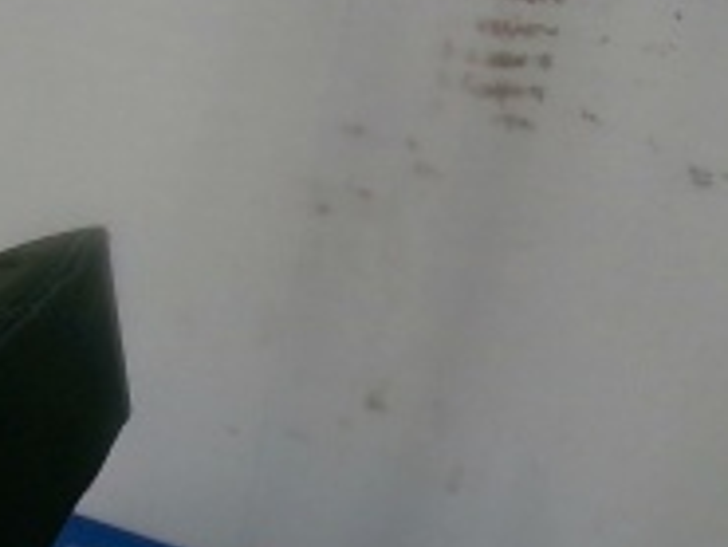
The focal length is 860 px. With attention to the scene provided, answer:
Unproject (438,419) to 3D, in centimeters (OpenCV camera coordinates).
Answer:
(2.8, 5.4, 32.0)

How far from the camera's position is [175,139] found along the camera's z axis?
0.334 metres

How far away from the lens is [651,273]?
0.297 m

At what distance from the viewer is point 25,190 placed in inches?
13.84

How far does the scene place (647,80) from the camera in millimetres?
290

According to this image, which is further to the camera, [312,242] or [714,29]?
[312,242]

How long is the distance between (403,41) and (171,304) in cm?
13.6

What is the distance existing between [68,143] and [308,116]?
0.100 metres

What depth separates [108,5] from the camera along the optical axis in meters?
0.335

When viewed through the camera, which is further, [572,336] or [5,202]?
[5,202]

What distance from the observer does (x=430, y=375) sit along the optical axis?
31.9 cm

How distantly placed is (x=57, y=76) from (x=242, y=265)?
106mm

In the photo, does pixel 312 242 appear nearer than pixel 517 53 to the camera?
No

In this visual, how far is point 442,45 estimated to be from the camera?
0.306 metres

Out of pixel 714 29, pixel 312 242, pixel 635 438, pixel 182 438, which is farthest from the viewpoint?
pixel 182 438

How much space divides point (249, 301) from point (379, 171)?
71 millimetres

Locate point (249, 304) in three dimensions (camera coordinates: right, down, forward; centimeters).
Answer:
(-4.3, 1.2, 33.4)

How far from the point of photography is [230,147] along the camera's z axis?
329 millimetres

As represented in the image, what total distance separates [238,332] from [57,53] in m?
0.132

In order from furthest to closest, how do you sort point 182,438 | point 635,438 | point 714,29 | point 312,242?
point 182,438 → point 312,242 → point 635,438 → point 714,29

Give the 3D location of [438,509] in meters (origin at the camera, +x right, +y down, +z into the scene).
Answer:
(0.029, 0.088, 0.324)

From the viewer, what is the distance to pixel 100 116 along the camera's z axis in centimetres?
34.1

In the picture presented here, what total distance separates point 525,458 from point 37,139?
22.8 centimetres
